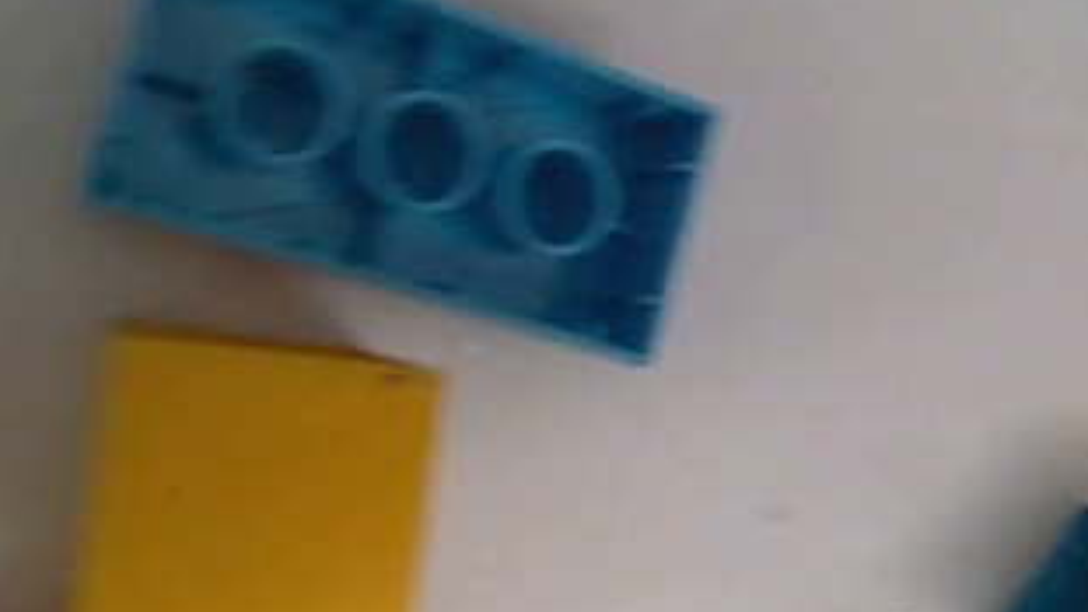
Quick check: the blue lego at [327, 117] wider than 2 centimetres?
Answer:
Yes
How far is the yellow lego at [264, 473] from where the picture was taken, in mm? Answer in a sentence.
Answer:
In camera coordinates, the yellow lego at [264, 473] has a depth of 132 millimetres.
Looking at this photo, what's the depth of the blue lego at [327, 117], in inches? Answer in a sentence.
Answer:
From where the picture was taken, the blue lego at [327, 117] is about 6 inches away.
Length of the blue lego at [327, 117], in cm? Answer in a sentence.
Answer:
The true length of the blue lego at [327, 117], not its pixel size, is 6 centimetres.
